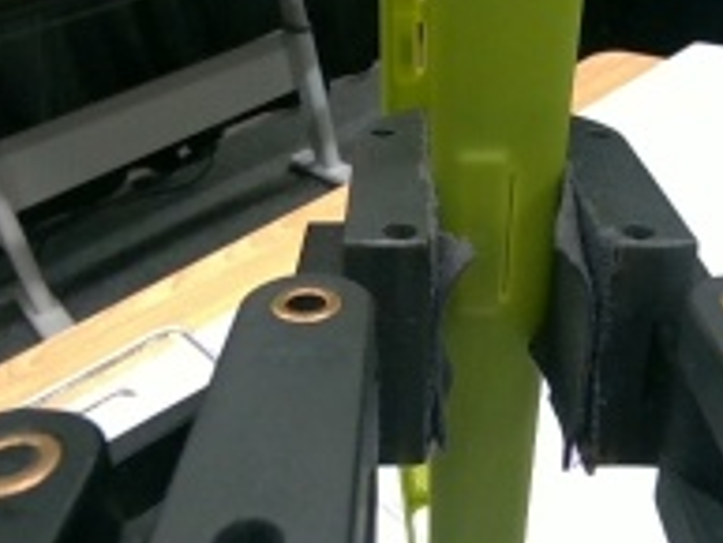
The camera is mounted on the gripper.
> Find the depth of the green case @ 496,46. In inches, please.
3.3
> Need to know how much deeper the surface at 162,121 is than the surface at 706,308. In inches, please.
70.7
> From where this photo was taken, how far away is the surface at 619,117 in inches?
23.0
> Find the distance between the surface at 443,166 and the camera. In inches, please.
3.6
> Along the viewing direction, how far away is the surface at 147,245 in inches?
77.5
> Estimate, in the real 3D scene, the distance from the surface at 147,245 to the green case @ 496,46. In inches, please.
76.9
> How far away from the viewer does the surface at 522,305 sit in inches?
3.9
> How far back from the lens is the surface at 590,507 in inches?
12.2
